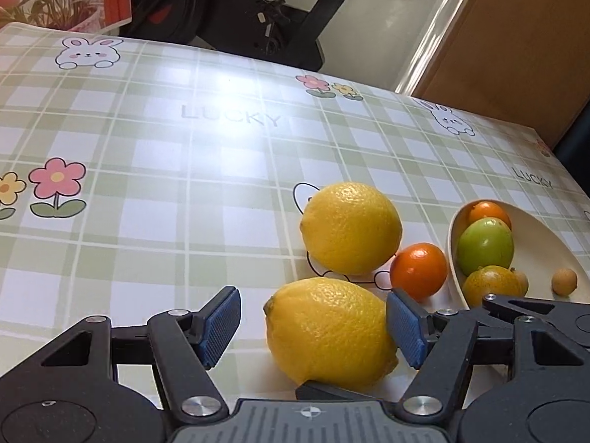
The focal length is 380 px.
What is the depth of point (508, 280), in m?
0.220
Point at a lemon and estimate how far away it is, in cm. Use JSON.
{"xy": [351, 228], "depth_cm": 20.4}
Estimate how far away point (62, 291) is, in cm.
16.2
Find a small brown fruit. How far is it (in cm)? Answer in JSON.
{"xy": [563, 283], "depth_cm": 28.4}
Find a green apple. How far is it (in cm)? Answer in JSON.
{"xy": [485, 244], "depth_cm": 24.8}
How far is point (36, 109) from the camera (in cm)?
23.9
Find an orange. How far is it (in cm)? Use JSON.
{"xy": [418, 269], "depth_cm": 22.3}
